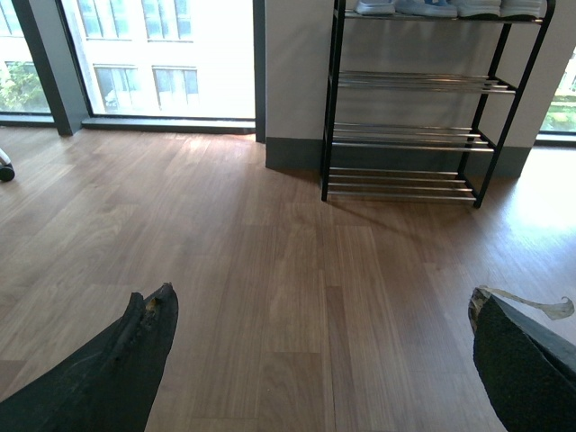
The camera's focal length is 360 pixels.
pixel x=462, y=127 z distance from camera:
116.9 centimetres
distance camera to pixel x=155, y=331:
8.5 centimetres
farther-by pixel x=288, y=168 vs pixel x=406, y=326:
58.5 centimetres
